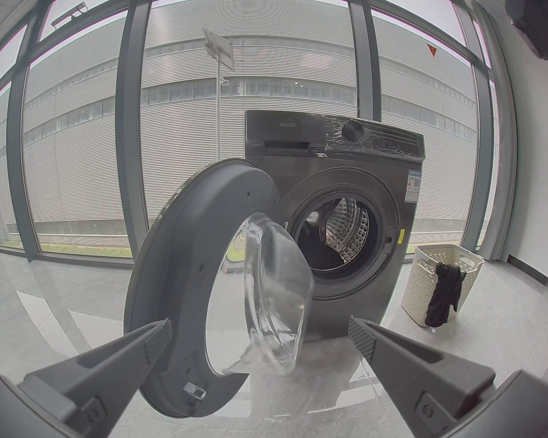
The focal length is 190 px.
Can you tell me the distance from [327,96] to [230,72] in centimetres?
59.8

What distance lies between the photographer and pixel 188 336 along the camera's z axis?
16.3 cm

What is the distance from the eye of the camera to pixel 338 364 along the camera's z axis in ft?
1.96

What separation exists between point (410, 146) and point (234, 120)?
0.89 metres

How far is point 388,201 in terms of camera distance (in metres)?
0.57

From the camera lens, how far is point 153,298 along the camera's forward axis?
0.14 m

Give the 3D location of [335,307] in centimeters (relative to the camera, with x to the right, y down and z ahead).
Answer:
(23.5, 32.7, 65.5)

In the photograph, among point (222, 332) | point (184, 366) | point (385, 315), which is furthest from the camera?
point (385, 315)

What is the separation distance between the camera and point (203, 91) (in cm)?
95.8

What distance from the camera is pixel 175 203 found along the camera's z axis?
162 mm

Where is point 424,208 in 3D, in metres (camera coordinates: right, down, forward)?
(1.237, -0.099, 1.342)

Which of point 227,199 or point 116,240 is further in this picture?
point 116,240

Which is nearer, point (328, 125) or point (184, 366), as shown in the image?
point (184, 366)

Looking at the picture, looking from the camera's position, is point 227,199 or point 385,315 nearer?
point 227,199

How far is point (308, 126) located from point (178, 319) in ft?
1.64

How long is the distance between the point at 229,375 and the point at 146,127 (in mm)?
1314

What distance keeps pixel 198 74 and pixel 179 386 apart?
4.468 ft

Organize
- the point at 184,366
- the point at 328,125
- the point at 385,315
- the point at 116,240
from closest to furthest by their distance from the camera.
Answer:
the point at 184,366 → the point at 328,125 → the point at 385,315 → the point at 116,240

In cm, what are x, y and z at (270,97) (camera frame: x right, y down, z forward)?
(-0.9, -71.1, 100.5)

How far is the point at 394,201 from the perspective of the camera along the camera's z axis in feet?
1.86

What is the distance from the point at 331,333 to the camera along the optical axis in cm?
69.7

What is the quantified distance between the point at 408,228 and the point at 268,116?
590mm

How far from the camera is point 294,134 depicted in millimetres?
471
